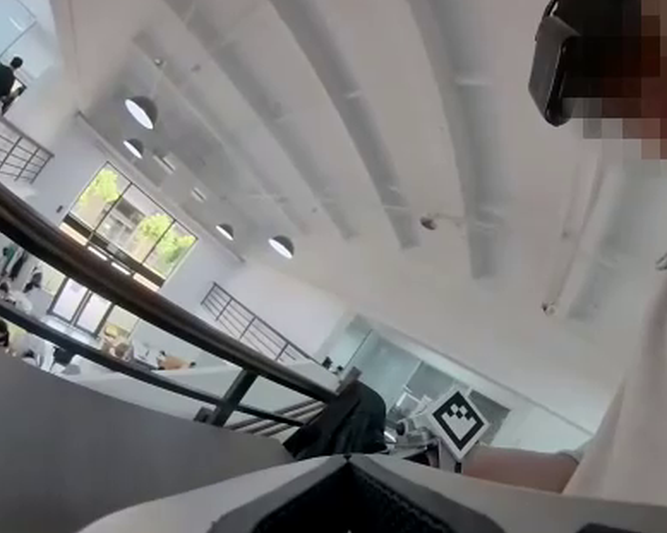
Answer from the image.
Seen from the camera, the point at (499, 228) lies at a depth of 114.7in.
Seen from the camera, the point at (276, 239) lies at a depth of 175.6in.
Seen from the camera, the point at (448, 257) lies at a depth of 163.3in.
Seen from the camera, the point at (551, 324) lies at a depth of 113.7in.
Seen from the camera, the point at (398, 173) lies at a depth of 139.1in.
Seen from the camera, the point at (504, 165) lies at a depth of 90.4in.
